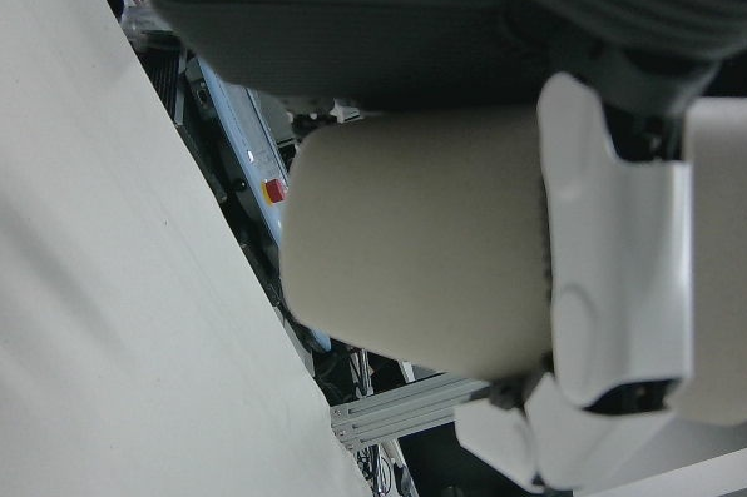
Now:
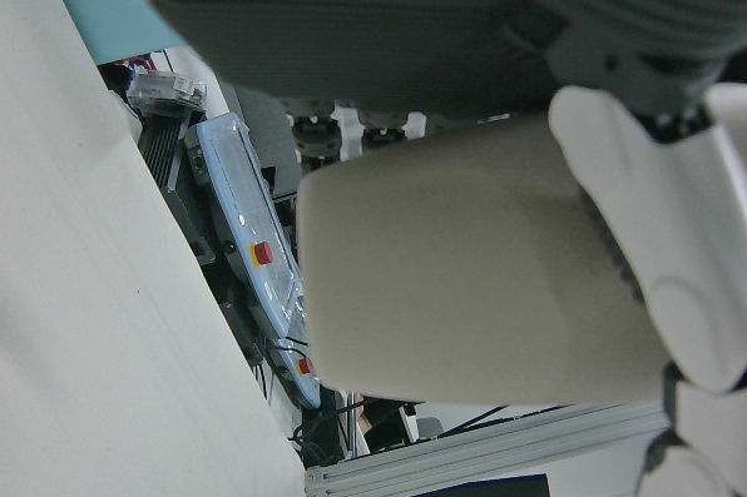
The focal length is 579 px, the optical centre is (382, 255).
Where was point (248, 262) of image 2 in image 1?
[261, 199]
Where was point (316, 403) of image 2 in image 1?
[327, 346]
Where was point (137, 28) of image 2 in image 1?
out of view
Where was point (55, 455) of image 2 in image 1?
[112, 383]
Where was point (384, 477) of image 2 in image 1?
[409, 409]
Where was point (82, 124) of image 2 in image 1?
[92, 45]
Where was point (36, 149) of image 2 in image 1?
[53, 67]
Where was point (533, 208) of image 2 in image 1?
moved
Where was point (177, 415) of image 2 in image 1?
[214, 348]
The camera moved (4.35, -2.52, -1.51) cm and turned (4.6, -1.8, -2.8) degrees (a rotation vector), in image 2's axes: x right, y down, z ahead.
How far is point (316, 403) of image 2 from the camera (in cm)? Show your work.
In image 1: (327, 346)
Lens distortion: small
Corrected for the turn = (327, 346) rotated by (-4.6, 1.8, 2.8) degrees = (339, 392)
Disparity in x = 339 - 316 = 23 px
Pixels from centre = 339 - 382 = -43 px
Depth = (focal length × move right - pixels from centre × move ahead) / disparity = (579 × 4.35 - (-43) × (-1.51)) / 23 = (2518.65 - 64.93) / 23 = 2453.72 / 23 = 106.7 cm
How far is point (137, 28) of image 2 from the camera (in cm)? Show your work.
In image 1: out of view, so can't triangulate
Depth ≈ 48.7 cm
